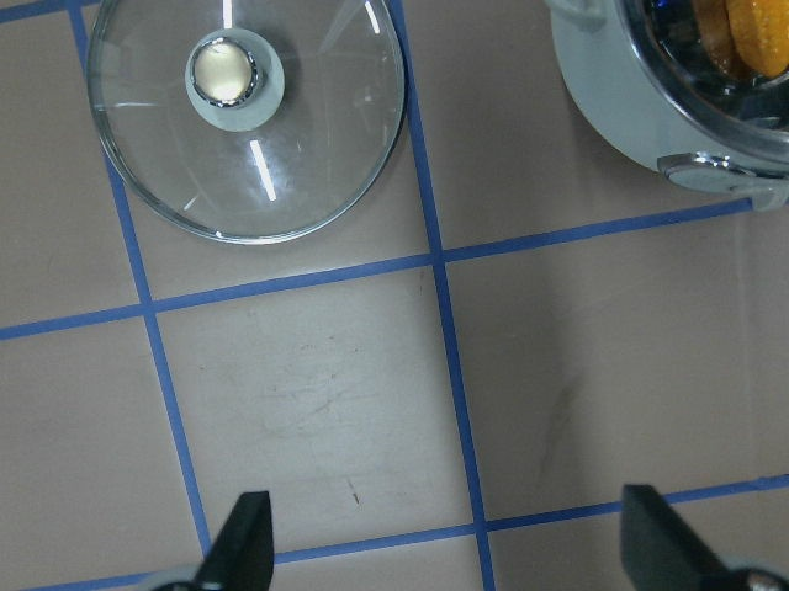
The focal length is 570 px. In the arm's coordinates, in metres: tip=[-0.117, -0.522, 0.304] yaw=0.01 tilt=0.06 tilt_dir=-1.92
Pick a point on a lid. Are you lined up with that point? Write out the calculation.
Lid: at (248, 116)
Going straight down, the gripper lands at: (421, 308)
Gap right in the image ~ -0.123 m
Gap up in the image ~ 0.145 m
Image right, in the arm's axes = (cos(yaw), sin(yaw)) = (cos(0.01), sin(0.01)) = (1.000, 0.010)
Image up, in the arm's axes = (-sin(yaw), cos(yaw)) = (-0.010, 1.000)
Move = gap right * image right + gap up * image up = -0.123 * (1.000, 0.010) + 0.145 * (-0.010, 1.000) = (-0.124, 0.144) m
Goal = tip + move = (-0.117, -0.522) + (-0.124, 0.144) = (-0.241, -0.378) m
Distance to move = sqrt((-0.124)**2 + 0.144**2) = 0.190 m
Lined up (within 0.02 m)? 0.190 >= 0.02, so no
